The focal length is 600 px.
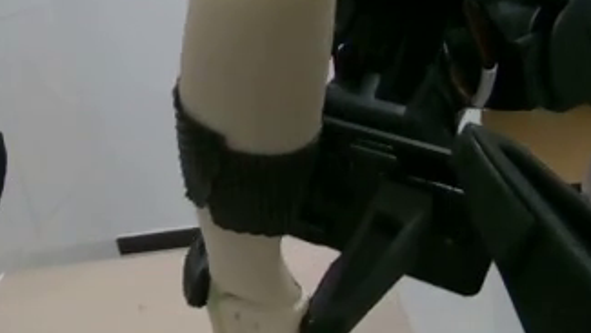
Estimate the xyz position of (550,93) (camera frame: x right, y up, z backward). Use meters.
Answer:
(0.110, 0.032, -0.285)

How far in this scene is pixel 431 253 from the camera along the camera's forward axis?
25.4 centimetres

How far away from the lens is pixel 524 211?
10.9 cm

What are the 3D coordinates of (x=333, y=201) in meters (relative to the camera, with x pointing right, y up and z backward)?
(0.014, -0.014, -0.249)

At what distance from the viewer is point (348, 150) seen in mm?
244

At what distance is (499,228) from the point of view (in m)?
0.12

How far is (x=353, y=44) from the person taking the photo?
0.26 m

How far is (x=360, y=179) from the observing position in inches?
9.73

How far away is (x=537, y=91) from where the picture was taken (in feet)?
0.93

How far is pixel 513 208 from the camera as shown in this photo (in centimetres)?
11.2

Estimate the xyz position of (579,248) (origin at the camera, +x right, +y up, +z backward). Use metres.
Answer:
(0.043, -0.013, -0.100)

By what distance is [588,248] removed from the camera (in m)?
0.10
